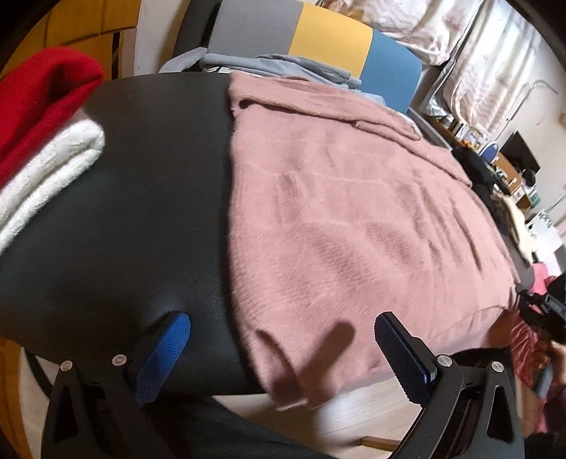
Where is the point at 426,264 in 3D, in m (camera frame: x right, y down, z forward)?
(0.129, 0.029, 0.165)

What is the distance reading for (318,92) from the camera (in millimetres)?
364

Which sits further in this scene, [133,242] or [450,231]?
[450,231]

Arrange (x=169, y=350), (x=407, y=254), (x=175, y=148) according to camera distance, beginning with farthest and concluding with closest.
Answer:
(x=175, y=148)
(x=407, y=254)
(x=169, y=350)

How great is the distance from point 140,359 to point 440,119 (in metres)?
1.841

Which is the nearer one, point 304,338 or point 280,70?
point 304,338

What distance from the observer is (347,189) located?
0.652 ft

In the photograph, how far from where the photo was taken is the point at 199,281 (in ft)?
0.416

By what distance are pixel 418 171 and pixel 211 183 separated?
29.7cm

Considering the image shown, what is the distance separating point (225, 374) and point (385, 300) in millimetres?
111

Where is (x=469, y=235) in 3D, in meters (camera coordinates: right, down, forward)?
(0.258, 0.002, 0.224)

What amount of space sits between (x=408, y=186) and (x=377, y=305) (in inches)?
7.06

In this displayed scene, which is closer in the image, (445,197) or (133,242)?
(133,242)

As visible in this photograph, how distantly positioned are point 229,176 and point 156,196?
2.70 inches

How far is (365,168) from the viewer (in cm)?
23.7

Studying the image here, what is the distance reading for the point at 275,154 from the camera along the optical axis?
205mm

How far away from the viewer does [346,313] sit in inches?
4.73

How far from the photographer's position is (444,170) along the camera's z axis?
376mm

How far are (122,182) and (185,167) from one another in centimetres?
6.3

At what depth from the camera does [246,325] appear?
0.102 meters

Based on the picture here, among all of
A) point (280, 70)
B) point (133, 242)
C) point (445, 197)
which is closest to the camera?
point (133, 242)

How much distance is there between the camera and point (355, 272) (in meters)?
0.138

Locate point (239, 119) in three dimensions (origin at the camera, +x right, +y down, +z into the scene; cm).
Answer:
(-5.1, -13.3, 23.8)
